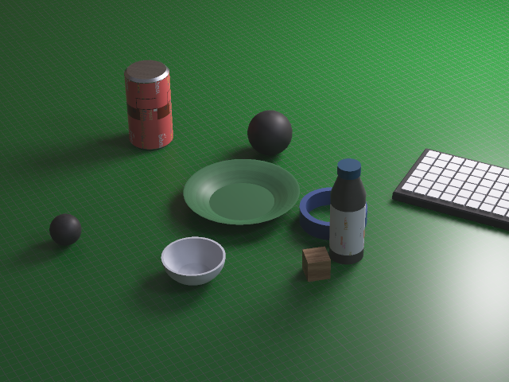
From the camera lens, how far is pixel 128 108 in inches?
74.34

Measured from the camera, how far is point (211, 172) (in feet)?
6.007

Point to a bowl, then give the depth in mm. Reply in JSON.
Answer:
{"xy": [193, 260], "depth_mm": 1678}

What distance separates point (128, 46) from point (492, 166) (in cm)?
69.6

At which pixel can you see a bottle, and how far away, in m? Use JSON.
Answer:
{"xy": [347, 214], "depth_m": 1.630}

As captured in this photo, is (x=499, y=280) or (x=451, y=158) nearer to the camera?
(x=499, y=280)

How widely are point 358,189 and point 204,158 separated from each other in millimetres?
345

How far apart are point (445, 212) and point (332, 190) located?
0.212 meters

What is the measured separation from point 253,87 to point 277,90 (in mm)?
41

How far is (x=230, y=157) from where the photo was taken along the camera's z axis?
1.893m

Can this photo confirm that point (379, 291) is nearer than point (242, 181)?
Yes

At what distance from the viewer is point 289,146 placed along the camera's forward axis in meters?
1.918

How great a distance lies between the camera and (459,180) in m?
1.808

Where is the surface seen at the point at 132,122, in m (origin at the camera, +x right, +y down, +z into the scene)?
(-0.181, -0.101, 1.894)

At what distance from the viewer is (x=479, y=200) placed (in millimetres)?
1763

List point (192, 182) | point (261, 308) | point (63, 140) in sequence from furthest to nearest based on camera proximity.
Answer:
point (63, 140), point (192, 182), point (261, 308)

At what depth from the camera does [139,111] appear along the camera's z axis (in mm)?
1873

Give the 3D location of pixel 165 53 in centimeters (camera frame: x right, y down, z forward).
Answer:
(-15.2, -23.3, 216.6)

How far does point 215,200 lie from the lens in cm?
179.4
